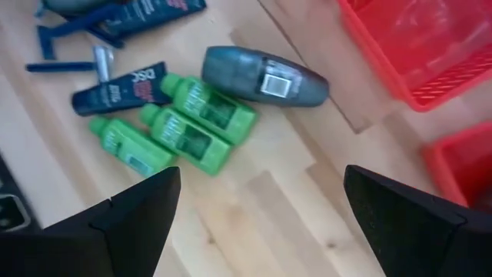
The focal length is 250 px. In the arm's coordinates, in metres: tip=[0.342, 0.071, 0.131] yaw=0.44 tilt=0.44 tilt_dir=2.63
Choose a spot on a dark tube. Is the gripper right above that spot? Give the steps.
Dark tube: pixel (123, 91)
Going straight down, the gripper lands at: (293, 156)
Offset right in the image ≈ -0.172 m
Offset up in the image ≈ 0.066 m
Image right, in the arm's axes = (cos(yaw), sin(yaw)) = (cos(0.44), sin(0.44)) = (0.905, 0.426)
Image up, in the arm's axes = (-sin(yaw), cos(yaw)) = (-0.426, 0.905)
Move = offset right * image right + offset up * image up = -0.172 * (0.905, 0.426) + 0.066 * (-0.426, 0.905) = (-0.184, -0.014) m
Target = tip + move = (0.342, 0.071) + (-0.184, -0.014) = (0.158, 0.057) m
Length of the move = sqrt((-0.184)^2 + (-0.014)^2) = 0.185 m
Lined up (within 0.02 m)? 0.185 >= 0.02, so no
